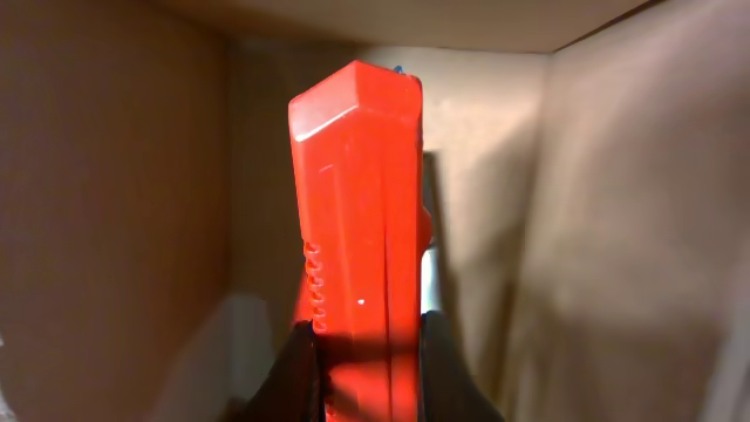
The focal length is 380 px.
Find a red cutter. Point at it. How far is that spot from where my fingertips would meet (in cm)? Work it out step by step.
Where the fingertips would meet: at (370, 349), depth ~ 9.5 cm
Red cutter: at (358, 211), depth ~ 7.9 cm
Forward = object depth - fingertip depth = 7.9 - 9.5 = -1.6 cm
Right of the fingertips ~ -0.3 cm
Down from the fingertips ~ -3.4 cm
Total distance = sqrt(forward**2 + right**2 + down**2) = sqrt((-1.6)**2 + (-0.3)**2 + (-3.4)**2) = 3.8 cm
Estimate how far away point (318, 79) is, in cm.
15.9
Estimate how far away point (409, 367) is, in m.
0.091
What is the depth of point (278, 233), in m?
0.175
